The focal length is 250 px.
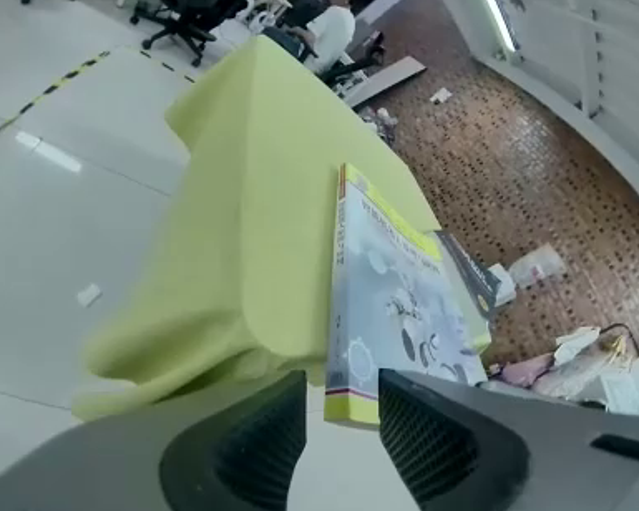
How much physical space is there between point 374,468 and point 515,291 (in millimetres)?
1961

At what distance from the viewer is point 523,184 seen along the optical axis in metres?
2.221

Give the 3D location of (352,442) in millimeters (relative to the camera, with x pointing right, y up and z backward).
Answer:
(124, -768, -888)

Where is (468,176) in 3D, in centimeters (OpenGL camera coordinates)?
(185.7, 99.3, -274.5)

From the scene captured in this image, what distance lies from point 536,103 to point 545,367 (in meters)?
3.183

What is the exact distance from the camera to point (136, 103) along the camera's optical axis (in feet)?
3.286

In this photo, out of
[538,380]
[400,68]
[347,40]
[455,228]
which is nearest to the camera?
[538,380]

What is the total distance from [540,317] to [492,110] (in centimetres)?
280.2

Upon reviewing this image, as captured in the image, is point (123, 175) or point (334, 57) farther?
point (334, 57)

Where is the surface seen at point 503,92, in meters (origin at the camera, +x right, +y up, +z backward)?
(2.587, 2.354, -2.648)

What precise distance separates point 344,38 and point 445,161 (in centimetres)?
210.5

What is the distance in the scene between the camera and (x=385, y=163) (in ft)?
1.852

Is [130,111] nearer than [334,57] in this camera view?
Yes

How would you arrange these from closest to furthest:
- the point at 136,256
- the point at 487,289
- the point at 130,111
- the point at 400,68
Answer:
1. the point at 487,289
2. the point at 136,256
3. the point at 130,111
4. the point at 400,68

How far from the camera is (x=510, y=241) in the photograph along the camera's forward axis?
2.198 metres

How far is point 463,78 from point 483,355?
4.129 m

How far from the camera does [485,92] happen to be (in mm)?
2860

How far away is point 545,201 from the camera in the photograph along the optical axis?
6.588ft

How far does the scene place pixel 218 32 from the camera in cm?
209.7

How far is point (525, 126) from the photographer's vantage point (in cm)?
233.0

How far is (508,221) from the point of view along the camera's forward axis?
7.408ft

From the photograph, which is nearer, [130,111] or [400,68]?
[130,111]

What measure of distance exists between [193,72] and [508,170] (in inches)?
128.25
